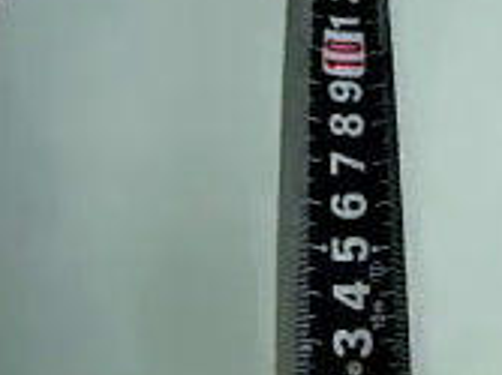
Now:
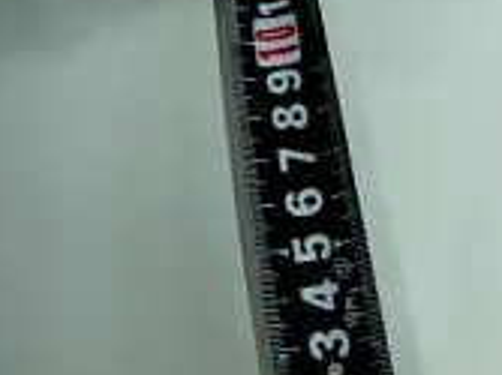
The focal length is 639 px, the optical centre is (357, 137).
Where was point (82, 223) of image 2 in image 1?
out of view
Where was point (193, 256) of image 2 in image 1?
out of view
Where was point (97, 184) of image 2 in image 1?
out of view
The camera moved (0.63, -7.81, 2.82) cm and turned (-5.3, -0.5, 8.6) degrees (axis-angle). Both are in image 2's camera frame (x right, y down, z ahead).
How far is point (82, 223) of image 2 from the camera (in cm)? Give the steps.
In image 1: out of view, so can't triangulate
Depth by eye ≈ 14.3 cm
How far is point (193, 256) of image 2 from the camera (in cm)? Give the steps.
In image 1: out of view, so can't triangulate
Depth by eye ≈ 13.9 cm
